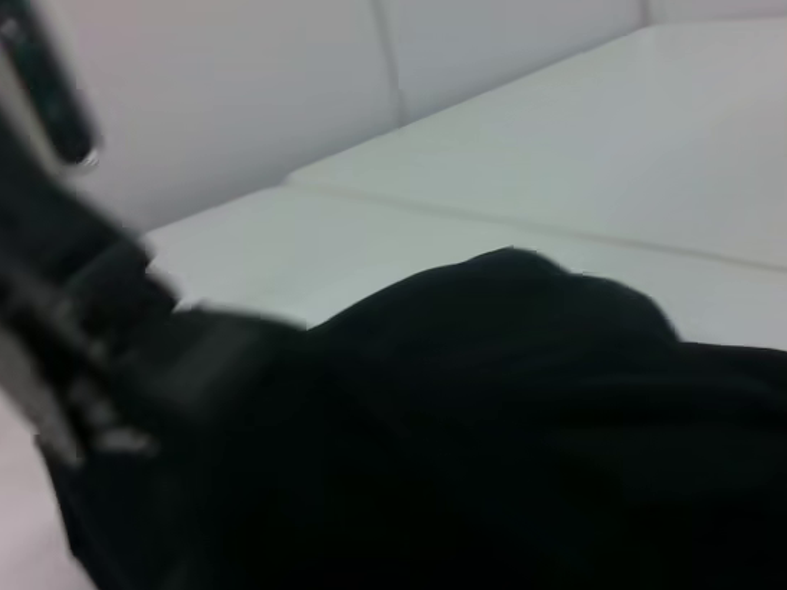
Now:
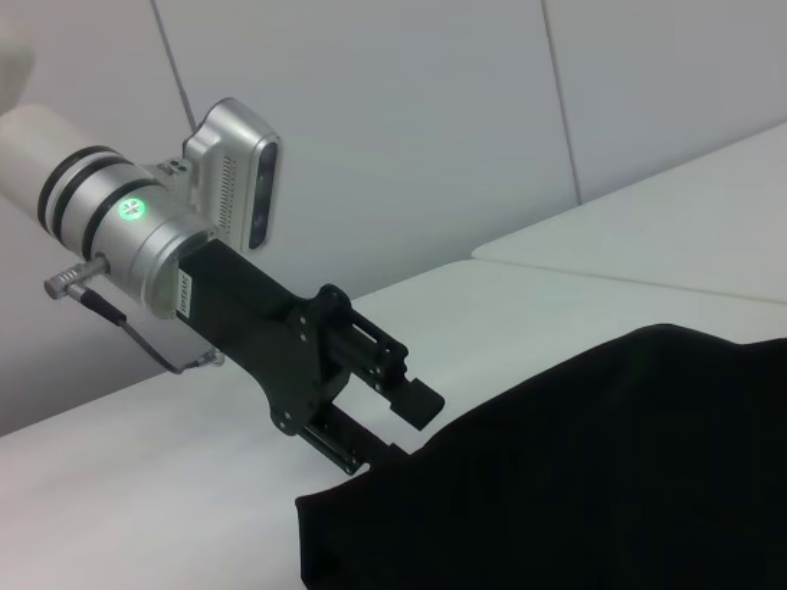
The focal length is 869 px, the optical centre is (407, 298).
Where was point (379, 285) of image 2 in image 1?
[180, 215]
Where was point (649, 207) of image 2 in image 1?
[472, 129]
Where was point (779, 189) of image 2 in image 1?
[601, 110]
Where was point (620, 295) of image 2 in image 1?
[434, 229]
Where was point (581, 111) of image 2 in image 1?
[403, 21]
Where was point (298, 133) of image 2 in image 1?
[70, 37]
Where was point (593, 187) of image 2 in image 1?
[417, 106]
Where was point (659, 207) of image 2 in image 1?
[482, 129]
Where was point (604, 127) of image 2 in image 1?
[428, 40]
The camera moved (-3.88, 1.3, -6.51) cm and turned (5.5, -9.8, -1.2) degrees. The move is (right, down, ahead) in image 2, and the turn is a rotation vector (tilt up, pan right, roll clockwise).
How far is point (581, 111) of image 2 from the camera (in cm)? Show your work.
Match in image 1: (403, 21)
Lens distortion: small
Corrected for the turn = (403, 21) rotated by (-5.5, 9.8, 1.2) degrees = (556, 109)
Shift in x = 556 - 581 = -25 px
Pixels from centre = 556 - 407 = 149 px
Depth = (focal length * move right - pixels from centre * move ahead) / shift = (869 * (-3.88) - 149 * (-6.51)) / (-25) = (-3371.72 - (-969.99)) / (-25) = -2401.73 / (-25) = 96.1 cm
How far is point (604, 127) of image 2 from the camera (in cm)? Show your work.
Match in image 1: (428, 40)
Lens distortion: small
Corrected for the turn = (428, 40) rotated by (-5.5, 9.8, 1.2) degrees = (581, 127)
Shift in x = 581 - 604 = -23 px
Pixels from centre = 581 - 407 = 174 px
Depth = (focal length * move right - pixels from centre * move ahead) / shift = (869 * (-3.88) - 174 * (-6.51)) / (-23) = (-3371.72 - (-1132.74)) / (-23) = -2238.98 / (-23) = 97.3 cm
